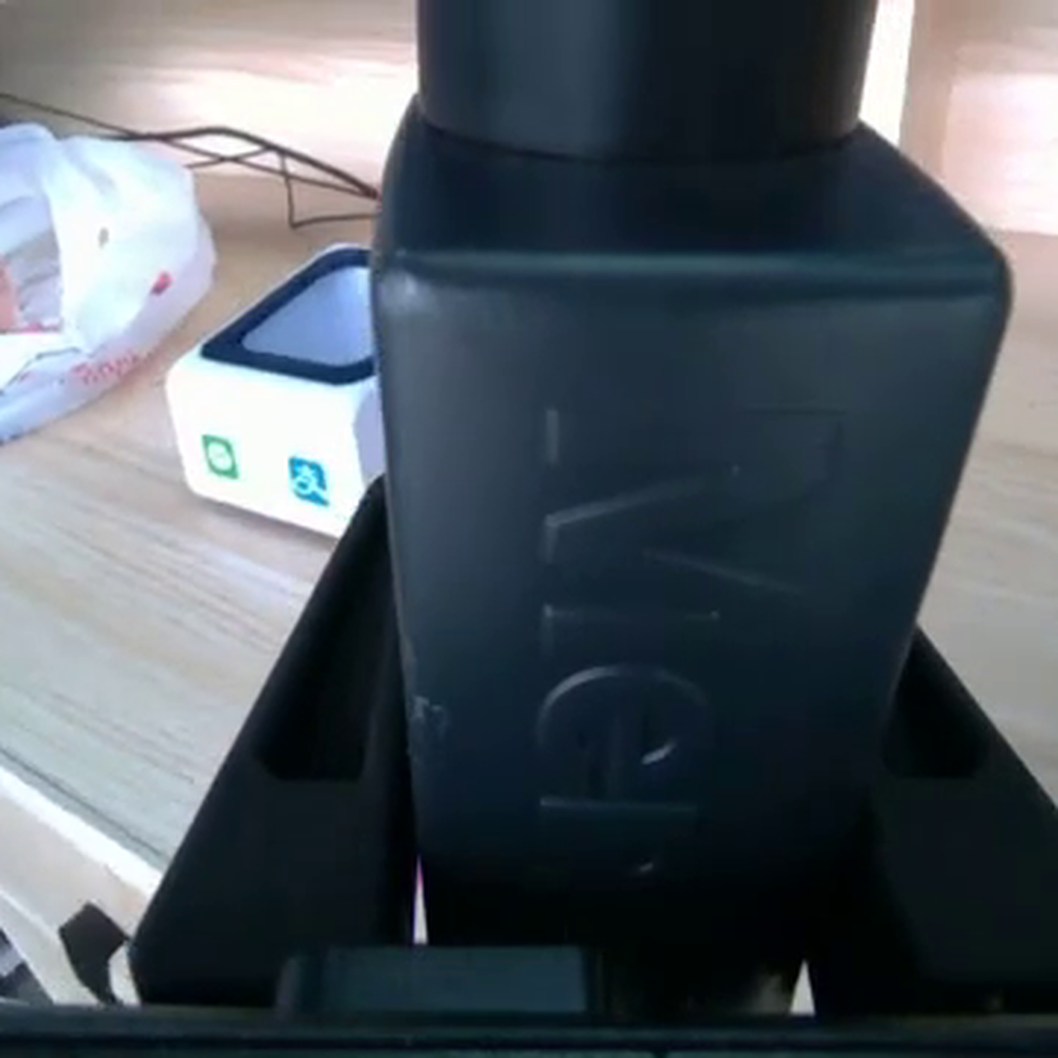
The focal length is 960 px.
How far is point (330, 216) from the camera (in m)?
0.689
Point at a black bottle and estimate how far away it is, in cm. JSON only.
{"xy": [689, 292], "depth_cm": 5.3}
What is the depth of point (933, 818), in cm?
7.7
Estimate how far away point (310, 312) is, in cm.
37.7
